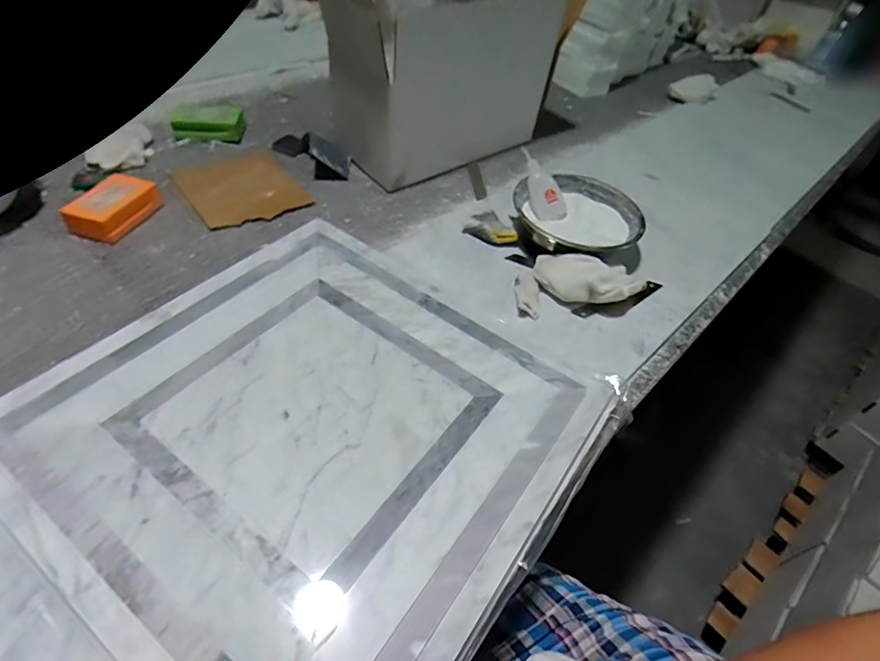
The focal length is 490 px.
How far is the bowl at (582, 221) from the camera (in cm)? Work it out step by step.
Edges: (515, 209), (644, 217)
True span: about 16.7 cm
Span in the image = sqrt((644 - 515)^2 + (217 - 209)^2) = 129 px
Distance = focal length * true span / span in the image = 490 * 16.7 / 129 = 63.4 cm
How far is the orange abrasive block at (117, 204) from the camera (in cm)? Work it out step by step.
Edges: (72, 233), (152, 181)
True span: about 11.4 cm
Span in the image = sqrt((152 - 72)^2 + (233 - 181)^2) = 95 px
Distance = focal length * true span / span in the image = 490 * 11.4 / 95 = 58.8 cm
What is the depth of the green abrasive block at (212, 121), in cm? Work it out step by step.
Edges: (169, 124), (246, 125)
True span: about 11.9 cm
Span in the image = sqrt((246 - 169)^2 + (125 - 124)^2) = 77 px
Distance = focal length * true span / span in the image = 490 * 11.9 / 77 = 75.7 cm
